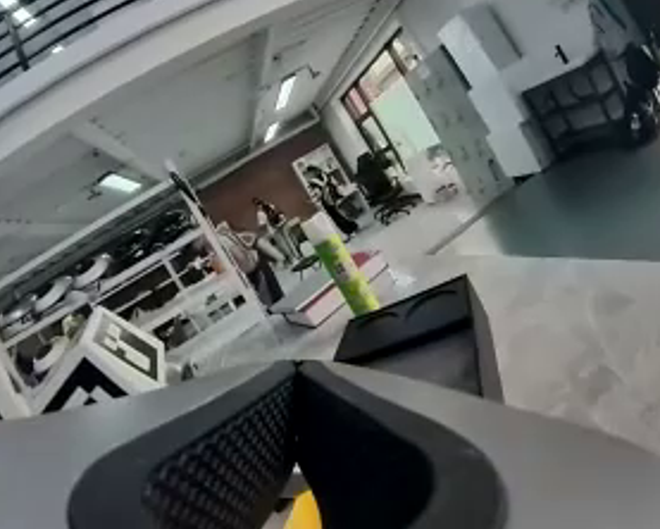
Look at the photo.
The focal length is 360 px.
closer to camera (pixel (282, 3) vs pixel (260, 203)) = pixel (282, 3)
closer one (pixel (201, 160), pixel (542, 222)) = pixel (542, 222)
pixel (284, 72) depth (from camera) = 14.0 ft
measured depth of pixel (253, 13) = 7.5 ft
pixel (542, 222) ↔ pixel (310, 120) distance = 13.6 ft
